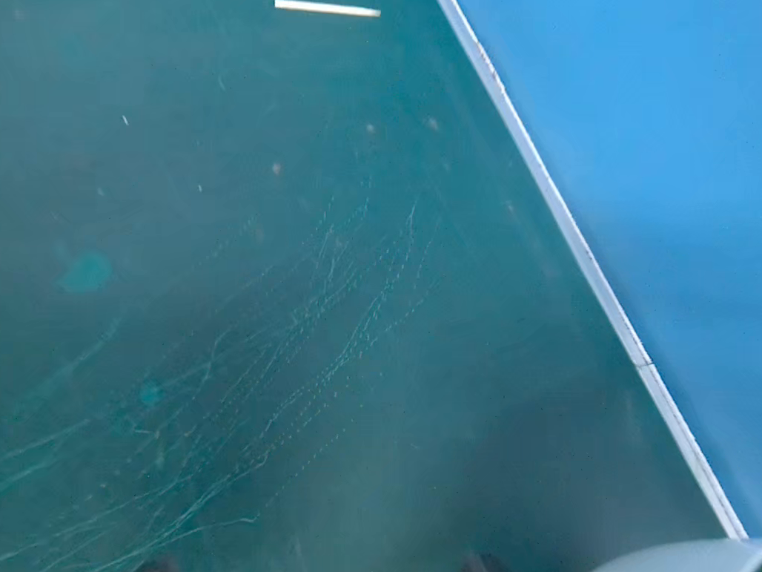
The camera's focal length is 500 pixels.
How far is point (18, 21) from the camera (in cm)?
23.7
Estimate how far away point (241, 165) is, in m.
0.240
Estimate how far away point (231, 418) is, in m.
0.199
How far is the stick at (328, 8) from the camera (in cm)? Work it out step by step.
Actual size ≈ 6.5 cm
Edge pixels: (274, 3), (380, 14)
Apparent size = √((380 − 274)² + (14 − 3)²) = 107 px
Distance = focal length × actual size ÷ apparent size = 500 × 6.5 ÷ 107 = 30.4 cm
